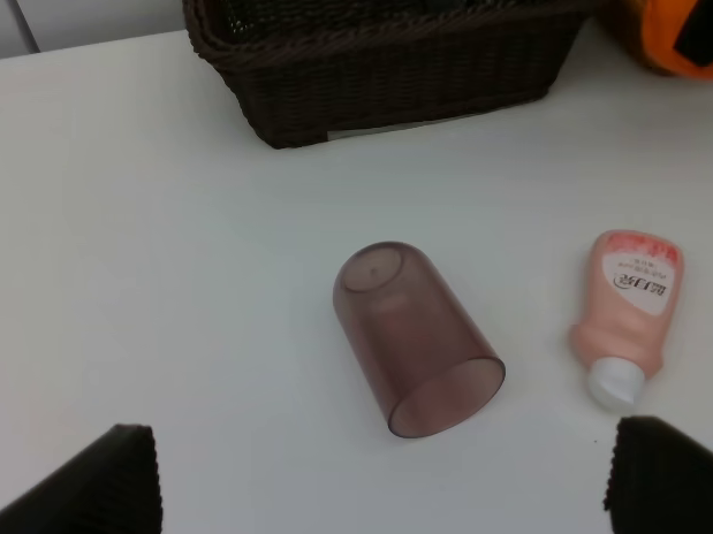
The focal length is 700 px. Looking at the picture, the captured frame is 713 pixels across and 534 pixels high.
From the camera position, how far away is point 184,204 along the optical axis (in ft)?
1.55

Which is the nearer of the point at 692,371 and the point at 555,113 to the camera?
the point at 692,371

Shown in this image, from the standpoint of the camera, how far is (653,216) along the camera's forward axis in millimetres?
448

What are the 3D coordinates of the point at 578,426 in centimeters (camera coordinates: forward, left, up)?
(35.8, -11.4, -8.2)

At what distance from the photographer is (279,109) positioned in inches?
18.43

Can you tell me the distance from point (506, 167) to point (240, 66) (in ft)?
0.62

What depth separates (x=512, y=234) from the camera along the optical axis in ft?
1.46

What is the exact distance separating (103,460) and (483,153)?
425 millimetres

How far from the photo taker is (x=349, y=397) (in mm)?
374

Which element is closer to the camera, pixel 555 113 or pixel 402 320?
pixel 402 320

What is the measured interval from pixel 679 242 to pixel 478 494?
0.21m

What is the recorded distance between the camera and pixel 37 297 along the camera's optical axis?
42.5cm

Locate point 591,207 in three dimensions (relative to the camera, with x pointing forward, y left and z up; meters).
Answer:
(0.456, -0.153, 0.039)

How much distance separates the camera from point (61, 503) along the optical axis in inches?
3.60

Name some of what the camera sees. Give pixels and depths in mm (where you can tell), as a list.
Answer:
- pink bottle (624, 317): 360 mm
- dark basket (392, 62): 452 mm
- orange (681, 32)
- cup (414, 338): 331 mm

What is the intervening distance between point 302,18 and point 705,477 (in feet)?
1.75

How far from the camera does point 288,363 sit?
389 mm

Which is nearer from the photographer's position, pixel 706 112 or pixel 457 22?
pixel 457 22
